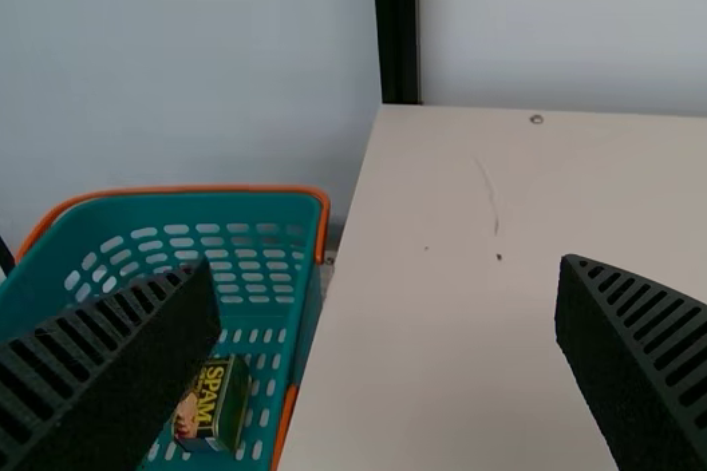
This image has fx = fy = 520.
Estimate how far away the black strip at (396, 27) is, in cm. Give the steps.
Real span ≈ 3.9 cm
Edge pixels: (377, 29), (416, 27)
Span in the image = √((416 - 377)² + (29 - 27)²) = 39 px
Distance from the camera = focal length × real span / span in the image = 520 × 3.9 / 39 = 52.0 cm
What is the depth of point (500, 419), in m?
0.323
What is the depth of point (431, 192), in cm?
47.1
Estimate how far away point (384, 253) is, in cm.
42.1
